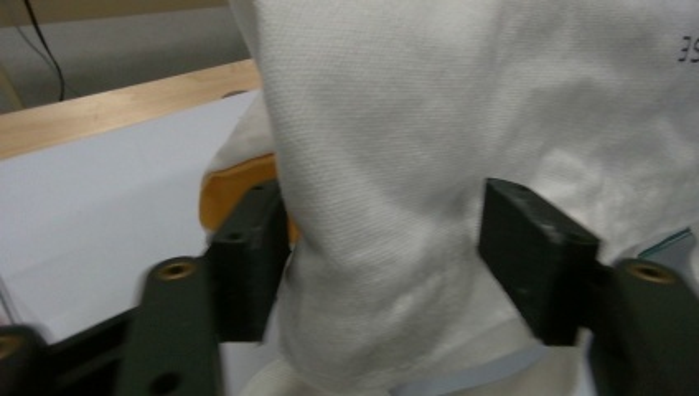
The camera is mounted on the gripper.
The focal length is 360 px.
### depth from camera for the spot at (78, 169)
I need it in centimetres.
26.6

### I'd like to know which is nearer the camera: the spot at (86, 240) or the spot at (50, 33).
spot at (86, 240)

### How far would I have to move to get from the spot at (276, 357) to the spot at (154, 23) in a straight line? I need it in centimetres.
232.4

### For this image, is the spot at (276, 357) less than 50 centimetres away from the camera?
yes

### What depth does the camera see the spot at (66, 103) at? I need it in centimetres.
34.3

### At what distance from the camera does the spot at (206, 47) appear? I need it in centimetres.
188.2

